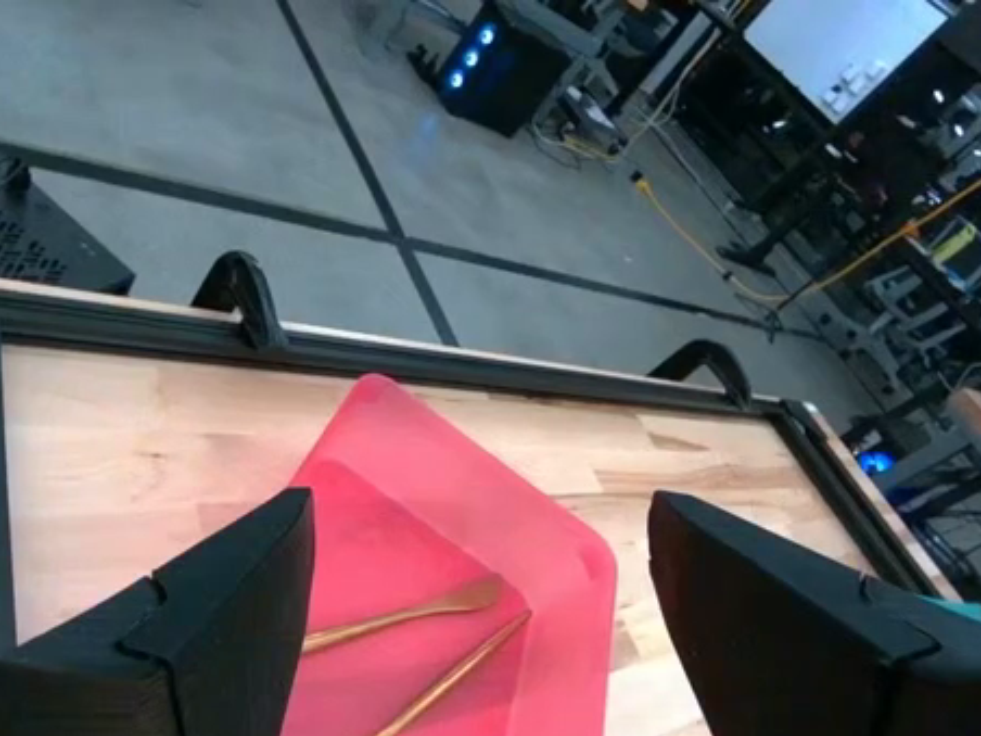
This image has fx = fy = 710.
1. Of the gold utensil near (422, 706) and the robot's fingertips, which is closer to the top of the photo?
The robot's fingertips are nearer the top of the photo than the gold utensil near (422, 706).
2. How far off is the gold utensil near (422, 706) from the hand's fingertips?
27.3 cm in a straight line.
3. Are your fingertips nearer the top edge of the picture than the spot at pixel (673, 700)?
Yes.
